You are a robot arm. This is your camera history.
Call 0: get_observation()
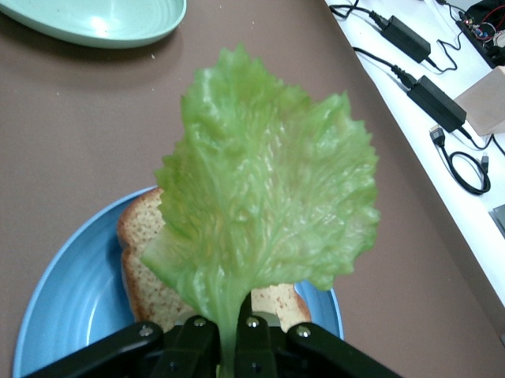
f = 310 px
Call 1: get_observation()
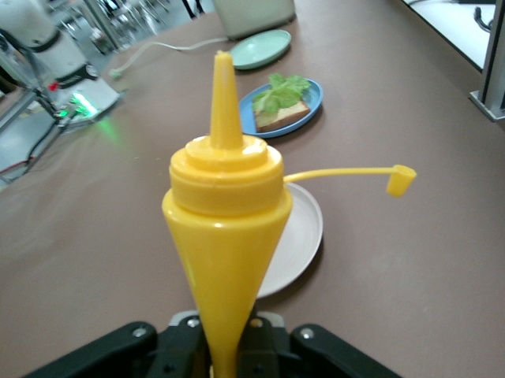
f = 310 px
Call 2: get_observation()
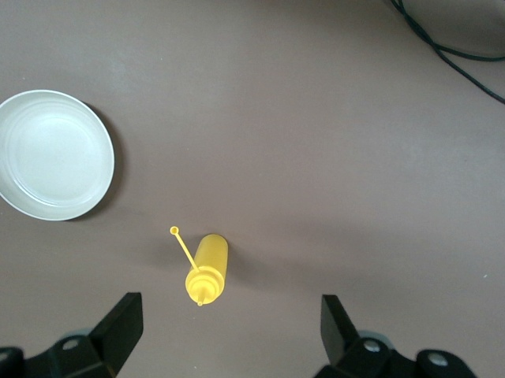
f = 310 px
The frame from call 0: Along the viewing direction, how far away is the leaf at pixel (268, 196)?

12.2 cm

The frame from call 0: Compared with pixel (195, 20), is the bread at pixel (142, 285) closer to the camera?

yes

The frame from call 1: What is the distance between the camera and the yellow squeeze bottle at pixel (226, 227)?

9.2 cm

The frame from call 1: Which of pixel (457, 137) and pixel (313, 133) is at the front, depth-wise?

pixel (457, 137)

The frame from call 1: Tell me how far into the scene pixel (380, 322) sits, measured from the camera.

31.9 cm

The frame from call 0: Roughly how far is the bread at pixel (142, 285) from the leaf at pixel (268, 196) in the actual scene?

9.7 cm

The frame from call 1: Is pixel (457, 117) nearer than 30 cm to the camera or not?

no

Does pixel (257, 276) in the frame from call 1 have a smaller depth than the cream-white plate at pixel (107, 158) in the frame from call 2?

yes

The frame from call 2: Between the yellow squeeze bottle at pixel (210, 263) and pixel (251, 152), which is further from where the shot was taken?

pixel (251, 152)

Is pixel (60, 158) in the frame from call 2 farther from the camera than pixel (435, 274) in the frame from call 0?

yes

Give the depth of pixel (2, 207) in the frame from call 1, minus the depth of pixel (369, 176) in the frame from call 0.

67.9 cm

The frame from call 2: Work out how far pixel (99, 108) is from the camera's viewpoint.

47.3 cm

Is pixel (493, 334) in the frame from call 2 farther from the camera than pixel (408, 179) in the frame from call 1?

yes

